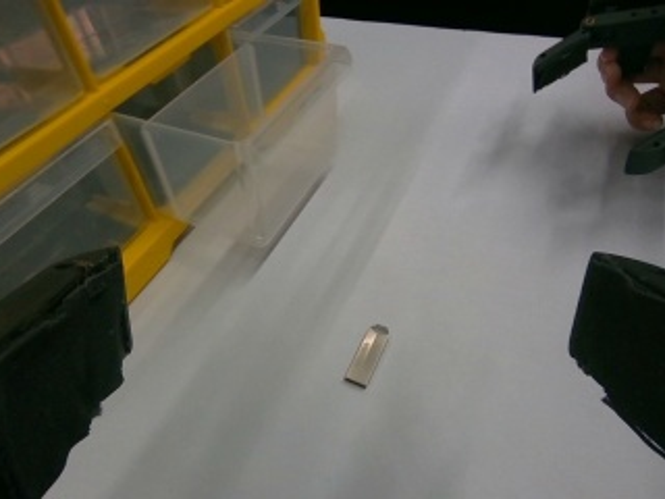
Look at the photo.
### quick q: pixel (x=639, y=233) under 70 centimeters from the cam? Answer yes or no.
yes

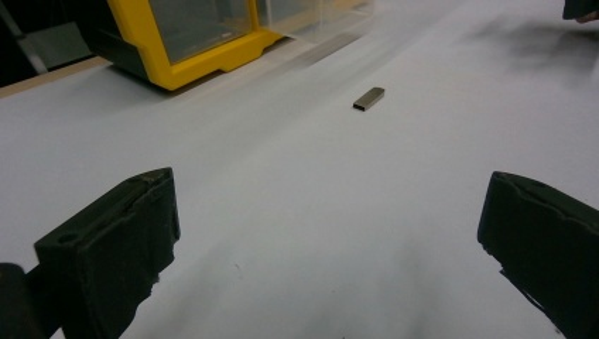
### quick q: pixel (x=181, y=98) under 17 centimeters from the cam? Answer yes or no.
no

